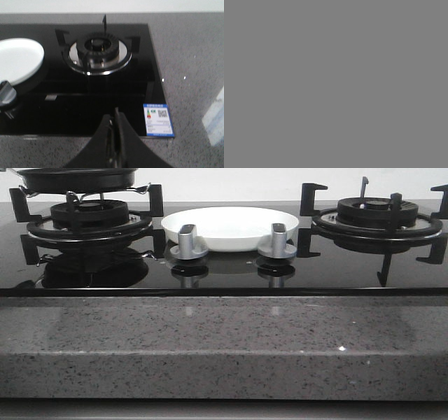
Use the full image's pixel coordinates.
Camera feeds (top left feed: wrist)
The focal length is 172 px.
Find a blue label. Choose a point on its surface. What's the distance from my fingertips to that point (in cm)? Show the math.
Where the fingertips would meet: pixel (115, 127), depth ≈ 11.7 cm
Blue label: pixel (158, 120), depth ≈ 31.5 cm
Ahead = object depth − fingertip depth = 31.5 − 11.7 = 19.8 cm
Right of the fingertips ≈ 8.3 cm
Down from the fingertips ≈ 4.1 cm
Straight-line distance = √(ahead² + right² + down²) = √(19.8² + 8.3² + 4.1²) = 21.9 cm
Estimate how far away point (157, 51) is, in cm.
47.1
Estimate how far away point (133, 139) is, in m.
0.080
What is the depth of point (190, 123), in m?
0.319
